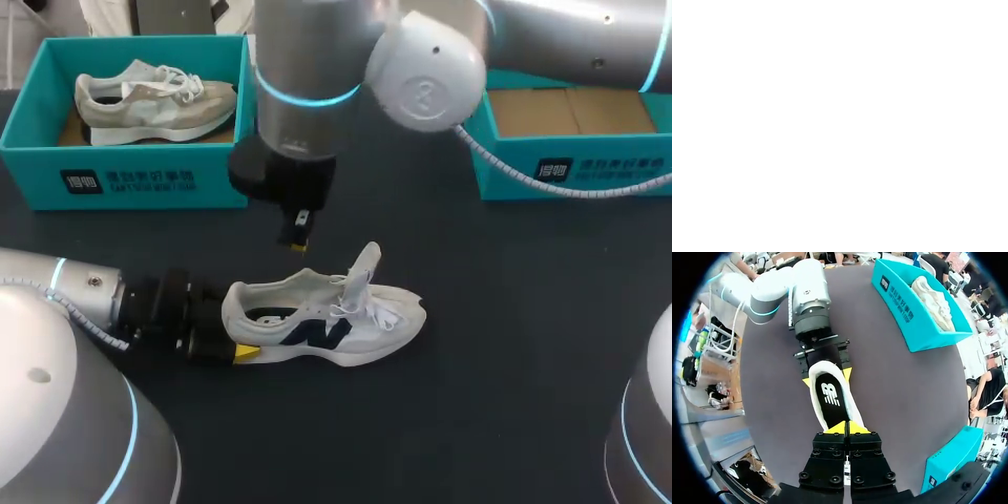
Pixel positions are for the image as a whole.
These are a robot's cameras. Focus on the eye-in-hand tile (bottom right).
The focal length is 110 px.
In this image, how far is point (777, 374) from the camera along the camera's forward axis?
29.5 cm

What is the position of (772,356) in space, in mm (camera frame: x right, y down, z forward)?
(-249, -83, 301)

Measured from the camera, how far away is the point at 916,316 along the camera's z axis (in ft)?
0.693

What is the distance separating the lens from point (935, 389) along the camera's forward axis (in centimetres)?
29.1

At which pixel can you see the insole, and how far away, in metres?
[831, 399], 0.250 metres

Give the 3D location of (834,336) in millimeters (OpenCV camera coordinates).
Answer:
(-29, -98, 227)

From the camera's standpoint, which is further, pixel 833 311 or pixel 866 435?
pixel 833 311

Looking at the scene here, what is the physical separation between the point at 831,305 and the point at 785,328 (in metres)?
0.182

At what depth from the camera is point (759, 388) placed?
0.950ft

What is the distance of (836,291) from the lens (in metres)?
0.328

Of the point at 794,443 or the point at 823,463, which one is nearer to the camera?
the point at 823,463

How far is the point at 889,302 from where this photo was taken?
0.298 m

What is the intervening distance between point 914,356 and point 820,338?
28.3 centimetres

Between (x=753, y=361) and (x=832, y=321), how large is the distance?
32.5 centimetres

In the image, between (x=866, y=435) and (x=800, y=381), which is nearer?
(x=866, y=435)

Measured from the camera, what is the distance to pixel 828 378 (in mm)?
249

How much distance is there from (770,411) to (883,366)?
0.375m

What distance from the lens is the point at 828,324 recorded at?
0.172 m
